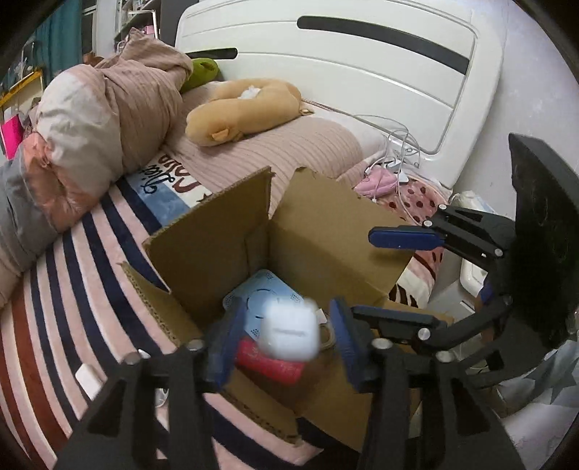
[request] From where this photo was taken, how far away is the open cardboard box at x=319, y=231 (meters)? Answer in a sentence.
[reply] Relative to the camera, the open cardboard box at x=319, y=231 sits at a depth of 0.223m.
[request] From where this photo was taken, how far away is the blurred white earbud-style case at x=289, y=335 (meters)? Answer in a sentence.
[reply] Relative to the camera, the blurred white earbud-style case at x=289, y=335 sits at a depth of 0.100m.
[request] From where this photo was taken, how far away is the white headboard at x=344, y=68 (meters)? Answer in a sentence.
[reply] Relative to the camera, the white headboard at x=344, y=68 sits at a depth of 0.479m.
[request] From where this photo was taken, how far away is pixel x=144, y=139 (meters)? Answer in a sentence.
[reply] Relative to the camera, pixel x=144, y=139 sits at a depth of 0.422m.
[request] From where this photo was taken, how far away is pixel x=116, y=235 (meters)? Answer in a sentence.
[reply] Relative to the camera, pixel x=116, y=235 sits at a depth of 0.347m.
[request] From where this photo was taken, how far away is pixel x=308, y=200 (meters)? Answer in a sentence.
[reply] Relative to the camera, pixel x=308, y=200 sits at a depth of 0.224m.
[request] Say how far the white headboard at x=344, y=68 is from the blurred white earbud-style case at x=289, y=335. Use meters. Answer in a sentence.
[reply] Going straight from the white headboard at x=344, y=68 to the blurred white earbud-style case at x=289, y=335 covers 0.689m.
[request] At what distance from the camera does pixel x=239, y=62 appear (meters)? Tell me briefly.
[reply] Looking through the camera, pixel x=239, y=62 is about 0.654m away.
